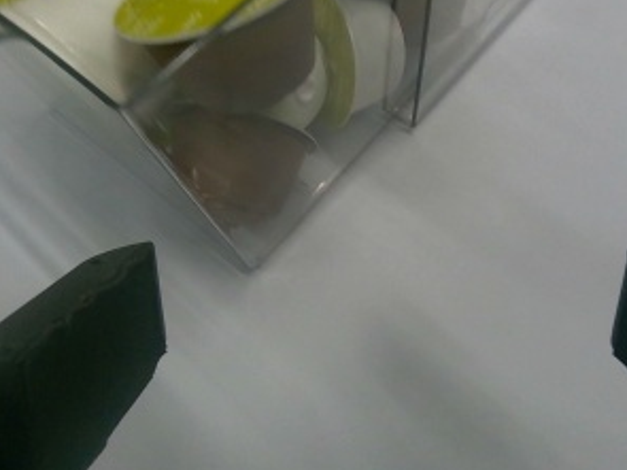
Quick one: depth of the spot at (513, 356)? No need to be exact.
About 6 inches

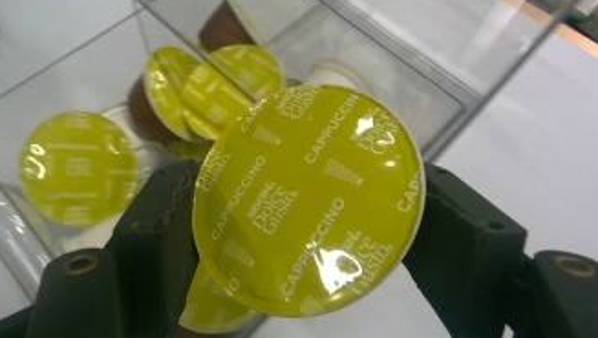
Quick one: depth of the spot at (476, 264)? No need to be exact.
About 3 inches

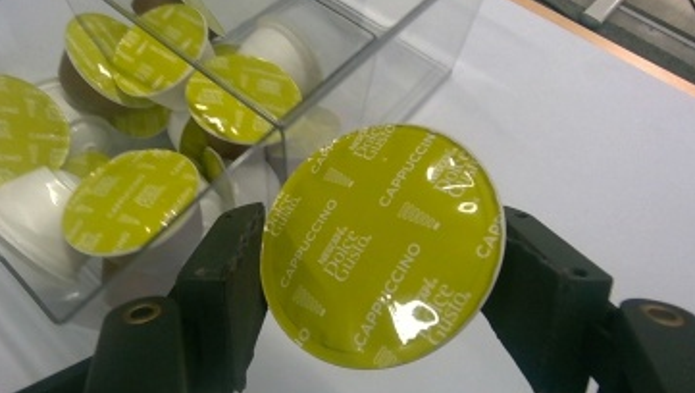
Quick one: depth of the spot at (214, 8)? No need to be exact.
About 14 inches

